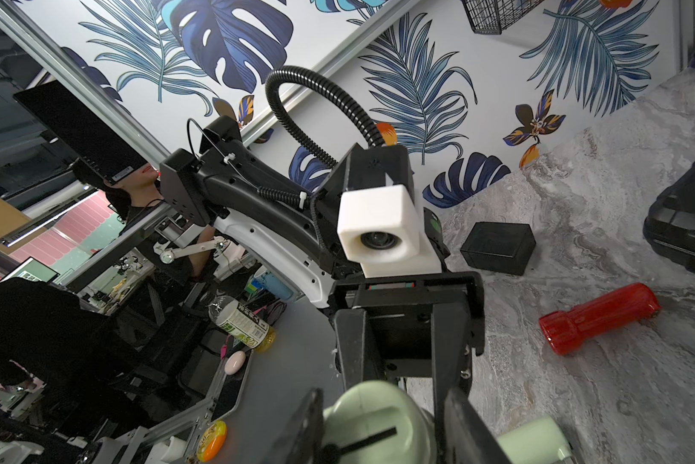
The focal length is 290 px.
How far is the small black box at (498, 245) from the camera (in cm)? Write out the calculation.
Physical span ≈ 11.2 cm
Opposite edges: (466, 240), (532, 251)
Span in the image = sqrt((532 - 466)^2 + (251 - 240)^2) = 67 px
Depth = focal length * physical span / span in the image = 290 * 11.2 / 67 = 48.5 cm
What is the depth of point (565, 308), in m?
0.398
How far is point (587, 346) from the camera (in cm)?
35.3
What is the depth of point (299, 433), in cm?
7.3
